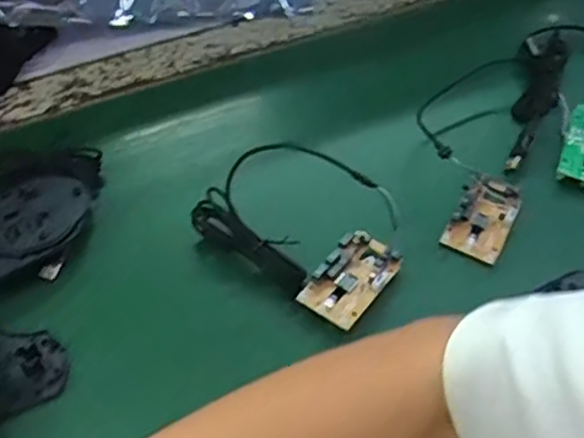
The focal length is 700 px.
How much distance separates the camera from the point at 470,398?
30.1 cm

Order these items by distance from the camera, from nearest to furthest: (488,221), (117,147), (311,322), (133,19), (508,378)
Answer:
(508,378) → (311,322) → (488,221) → (117,147) → (133,19)

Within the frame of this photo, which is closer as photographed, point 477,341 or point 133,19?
point 477,341

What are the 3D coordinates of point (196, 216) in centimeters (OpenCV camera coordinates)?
(-7.2, -0.2, 53.0)

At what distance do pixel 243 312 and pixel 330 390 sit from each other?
7.44 inches

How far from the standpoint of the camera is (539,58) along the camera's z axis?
2.114 ft

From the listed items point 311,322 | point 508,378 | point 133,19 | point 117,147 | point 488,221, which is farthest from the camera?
point 133,19

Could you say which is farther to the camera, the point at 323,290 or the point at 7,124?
the point at 7,124

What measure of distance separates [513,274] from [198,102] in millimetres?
313

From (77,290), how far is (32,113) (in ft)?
0.61

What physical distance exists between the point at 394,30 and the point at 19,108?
1.239ft

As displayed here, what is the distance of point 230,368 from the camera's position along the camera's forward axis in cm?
47.9

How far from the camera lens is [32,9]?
2.101ft

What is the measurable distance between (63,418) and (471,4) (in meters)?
0.58

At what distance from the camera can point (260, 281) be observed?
510mm

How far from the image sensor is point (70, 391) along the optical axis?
47.2 centimetres

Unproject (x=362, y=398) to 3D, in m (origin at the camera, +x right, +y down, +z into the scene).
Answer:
(0.032, 0.082, 0.319)

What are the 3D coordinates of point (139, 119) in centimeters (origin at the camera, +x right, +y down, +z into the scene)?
(-13.7, -8.9, 62.9)

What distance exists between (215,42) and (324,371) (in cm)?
43.3

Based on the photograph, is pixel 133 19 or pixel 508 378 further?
pixel 133 19

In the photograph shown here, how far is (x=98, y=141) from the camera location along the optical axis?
2.010 ft

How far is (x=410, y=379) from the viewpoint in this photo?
31.4 cm

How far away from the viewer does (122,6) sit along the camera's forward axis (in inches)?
26.52
